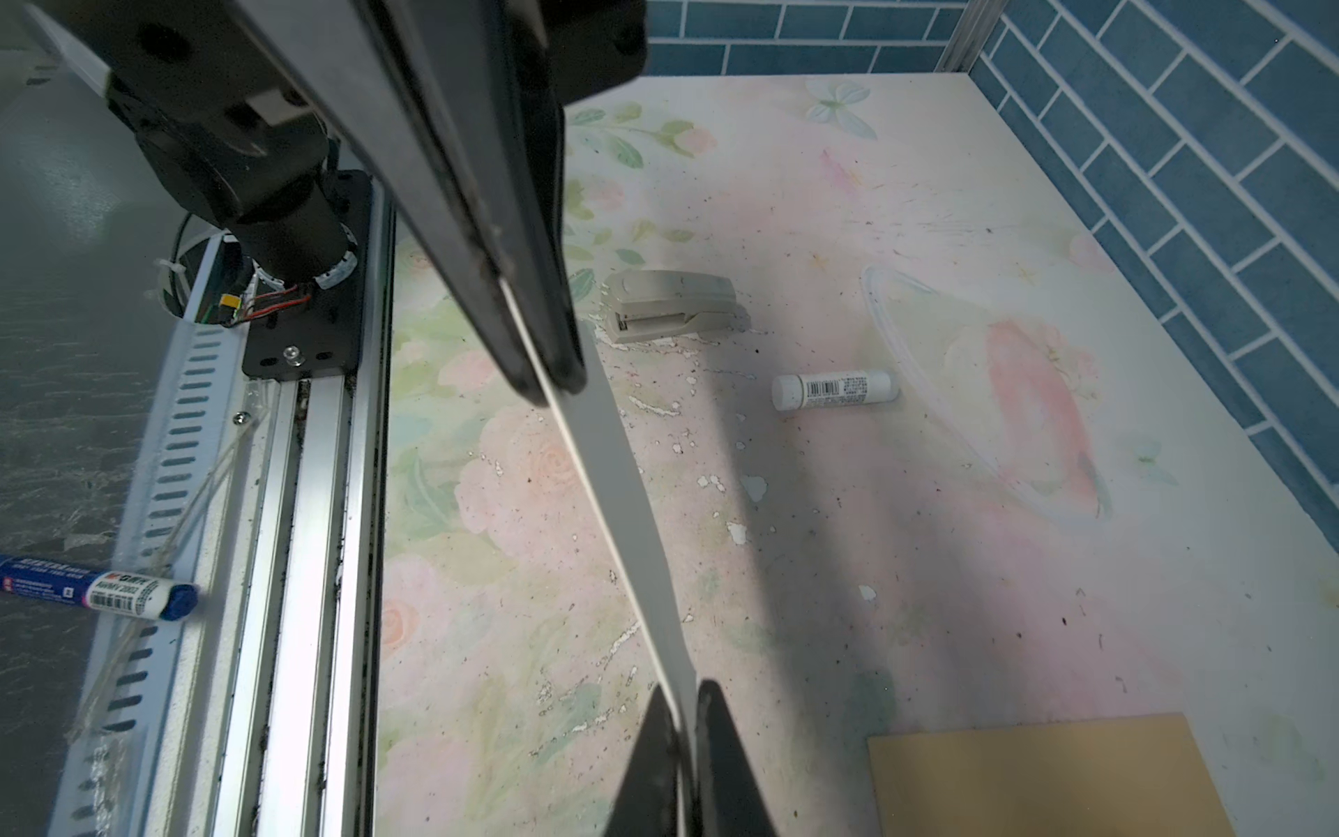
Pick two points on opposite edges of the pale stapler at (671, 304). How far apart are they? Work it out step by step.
Physical span: about 5.0 cm
Endpoints: (668, 270), (674, 336)
Span in the image = sqrt((674 - 668)^2 + (336 - 270)^2) = 66 px
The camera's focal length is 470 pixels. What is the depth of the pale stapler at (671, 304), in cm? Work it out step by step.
Depth = focal length * physical span / span in the image = 470 * 5.0 / 66 = 35.6 cm
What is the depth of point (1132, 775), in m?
0.291
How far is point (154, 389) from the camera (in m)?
0.324
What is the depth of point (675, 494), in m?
0.334
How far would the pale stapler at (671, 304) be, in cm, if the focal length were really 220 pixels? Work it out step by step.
Depth = focal length * physical span / span in the image = 220 * 5.0 / 66 = 16.7 cm
